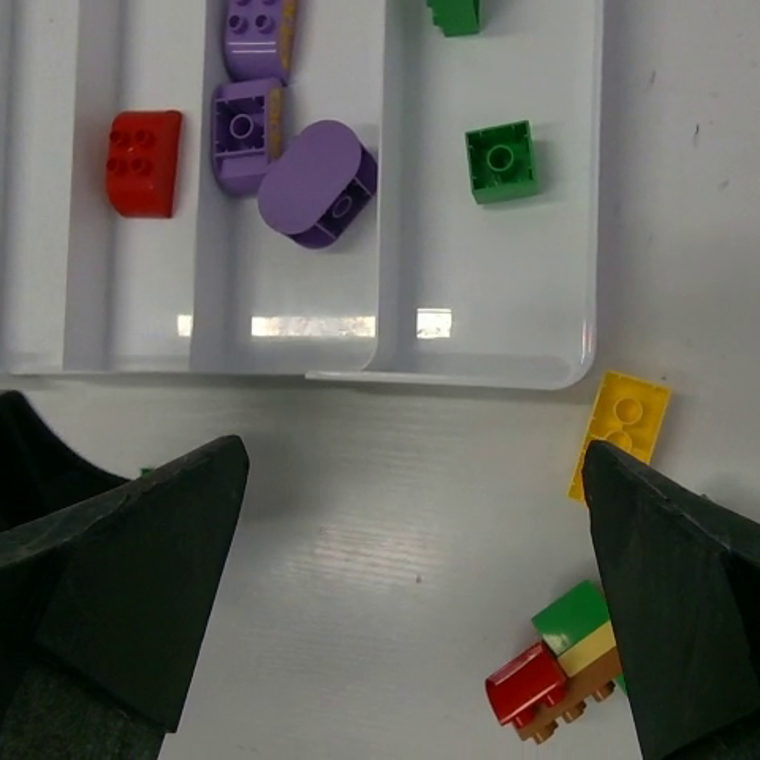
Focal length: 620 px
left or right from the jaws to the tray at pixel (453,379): Right
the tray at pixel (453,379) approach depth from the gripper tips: 4 inches
